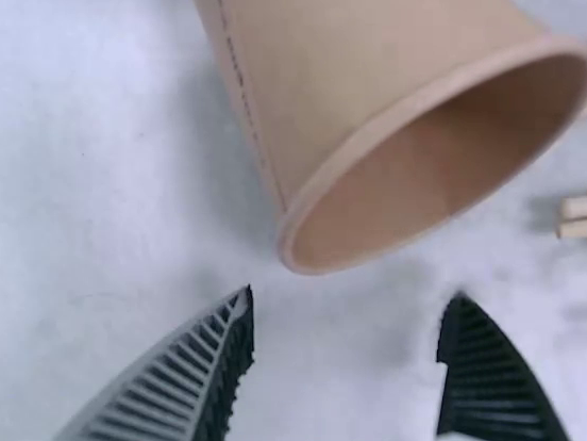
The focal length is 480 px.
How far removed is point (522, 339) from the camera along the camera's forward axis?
0.15 meters

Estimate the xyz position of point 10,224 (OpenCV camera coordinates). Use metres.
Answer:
(-0.098, 0.001, 0.163)

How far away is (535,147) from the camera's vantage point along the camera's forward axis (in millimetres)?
122

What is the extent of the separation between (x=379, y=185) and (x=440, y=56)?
0.218ft

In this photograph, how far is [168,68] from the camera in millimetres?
161

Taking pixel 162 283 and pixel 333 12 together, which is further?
pixel 162 283

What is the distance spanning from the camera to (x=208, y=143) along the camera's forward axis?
160 millimetres

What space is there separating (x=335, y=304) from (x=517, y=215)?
61 millimetres

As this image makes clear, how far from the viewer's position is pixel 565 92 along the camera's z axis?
0.10 m

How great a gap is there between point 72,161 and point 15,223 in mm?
29

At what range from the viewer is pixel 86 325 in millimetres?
160

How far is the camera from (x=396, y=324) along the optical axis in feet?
0.50

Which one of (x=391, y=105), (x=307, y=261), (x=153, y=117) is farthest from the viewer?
(x=153, y=117)

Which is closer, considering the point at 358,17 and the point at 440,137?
the point at 358,17

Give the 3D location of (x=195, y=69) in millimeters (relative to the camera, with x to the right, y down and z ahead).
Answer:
(-33, -51, 161)

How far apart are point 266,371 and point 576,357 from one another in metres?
0.09

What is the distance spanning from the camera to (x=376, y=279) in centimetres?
15.2

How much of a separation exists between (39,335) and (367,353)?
0.11 metres

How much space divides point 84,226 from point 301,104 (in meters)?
0.10

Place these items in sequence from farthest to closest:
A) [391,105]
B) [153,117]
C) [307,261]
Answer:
1. [153,117]
2. [307,261]
3. [391,105]

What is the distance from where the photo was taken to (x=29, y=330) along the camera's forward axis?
162mm

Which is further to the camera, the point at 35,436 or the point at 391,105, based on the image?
the point at 35,436

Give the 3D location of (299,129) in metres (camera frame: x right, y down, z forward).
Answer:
(0.001, -0.017, 0.089)
